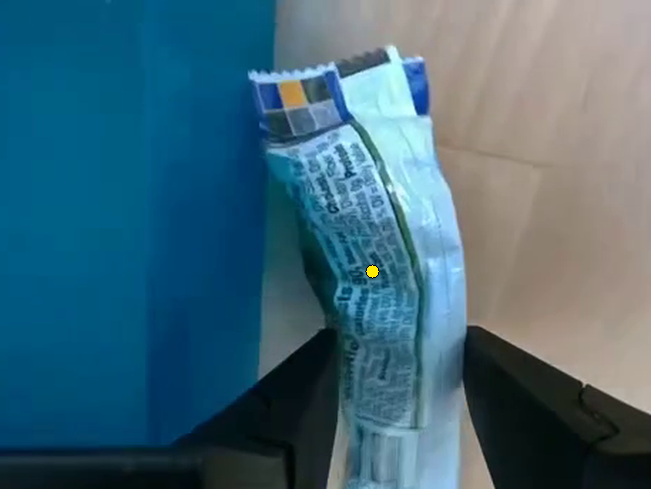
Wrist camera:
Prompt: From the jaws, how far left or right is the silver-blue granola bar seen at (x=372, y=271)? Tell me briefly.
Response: About 6 millimeters left.

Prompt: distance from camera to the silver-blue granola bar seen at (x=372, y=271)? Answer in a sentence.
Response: It's about 93 millimeters away.

